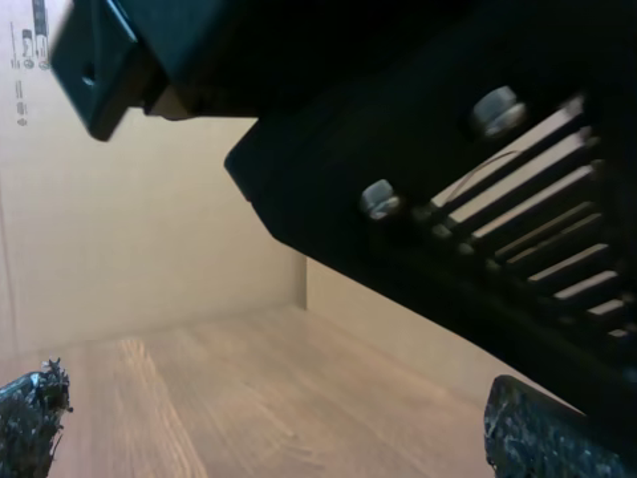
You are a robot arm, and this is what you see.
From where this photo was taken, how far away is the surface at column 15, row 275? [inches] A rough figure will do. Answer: Close to 30 in.
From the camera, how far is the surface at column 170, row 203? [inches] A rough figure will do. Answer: Roughly 36 in.
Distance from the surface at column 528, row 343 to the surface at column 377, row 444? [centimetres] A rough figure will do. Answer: It comes to 52 cm.
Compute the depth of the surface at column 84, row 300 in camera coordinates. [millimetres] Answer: It's roughly 843 mm from the lens.
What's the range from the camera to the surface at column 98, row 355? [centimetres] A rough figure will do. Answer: The surface at column 98, row 355 sits about 80 cm away.
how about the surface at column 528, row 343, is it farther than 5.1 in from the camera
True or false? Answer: false
